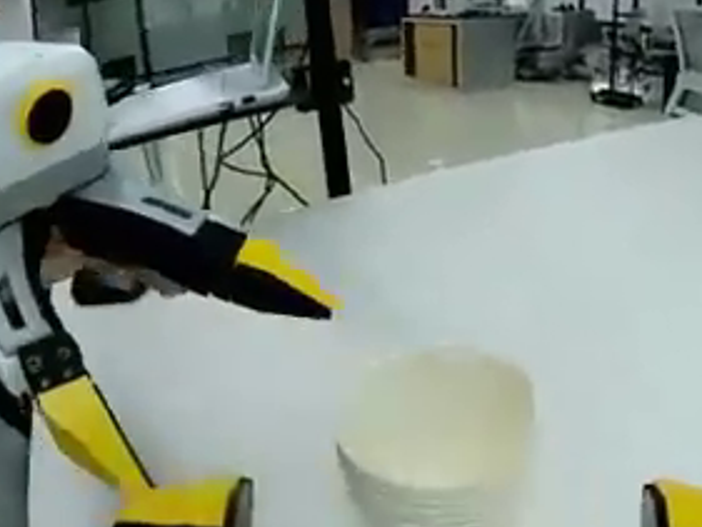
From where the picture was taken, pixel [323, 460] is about 30.5cm away.
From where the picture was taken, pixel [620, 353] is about 34.5cm away.
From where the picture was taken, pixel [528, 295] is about 43.0cm away.
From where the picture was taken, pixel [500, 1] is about 501.0cm away.
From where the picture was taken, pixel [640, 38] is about 444.6cm away.
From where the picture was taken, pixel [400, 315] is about 43.0cm away.
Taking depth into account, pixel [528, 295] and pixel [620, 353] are 10.4cm apart.
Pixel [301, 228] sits 60.5cm from the camera.
